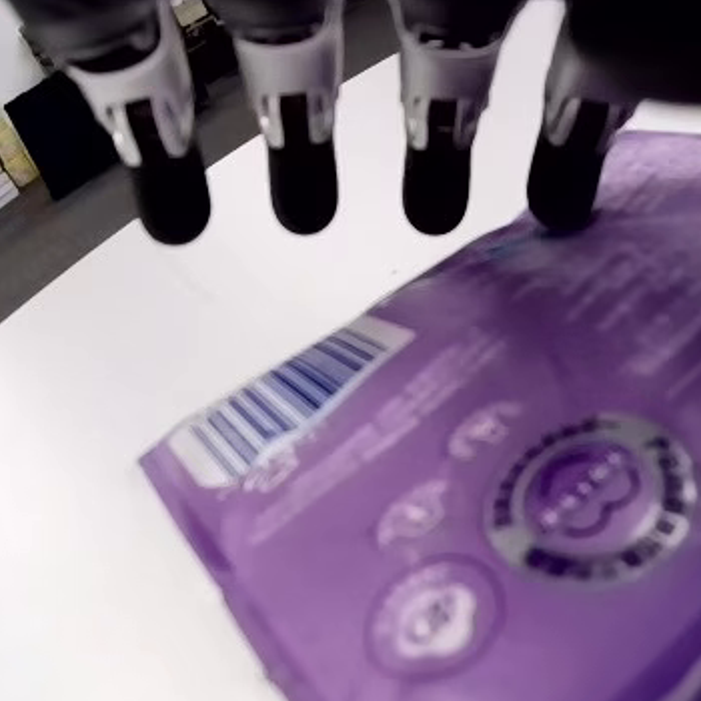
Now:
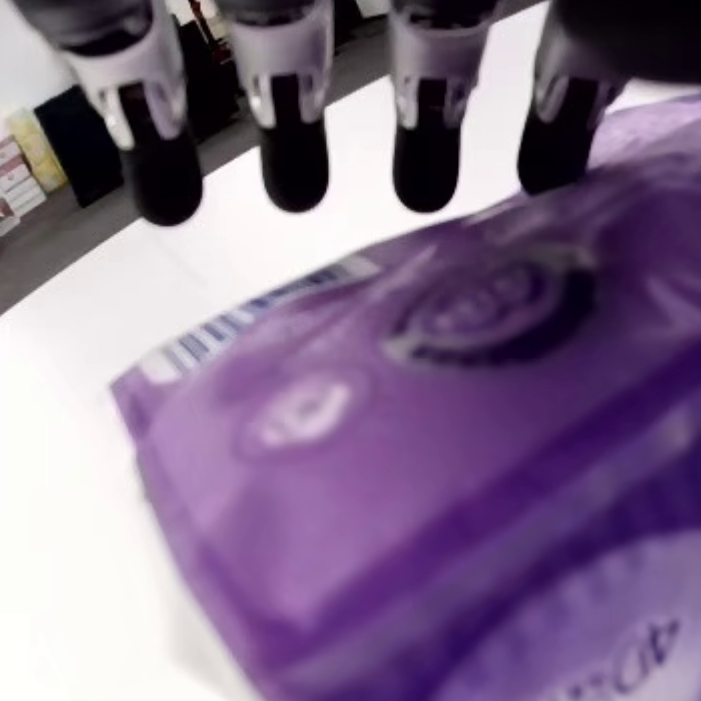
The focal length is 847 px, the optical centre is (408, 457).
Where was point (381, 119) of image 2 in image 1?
[364, 121]
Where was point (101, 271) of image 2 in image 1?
[92, 284]
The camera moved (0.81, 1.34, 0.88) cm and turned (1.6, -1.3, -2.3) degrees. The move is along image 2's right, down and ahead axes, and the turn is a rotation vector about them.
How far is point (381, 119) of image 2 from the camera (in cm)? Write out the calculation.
Match in image 1: (364, 121)
Lens distortion: too large to triangulate
Estimated depth ≈ 48.2 cm
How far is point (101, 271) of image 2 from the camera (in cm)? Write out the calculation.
Match in image 1: (92, 284)
Lens distortion: too large to triangulate
Estimated depth ≈ 45.9 cm
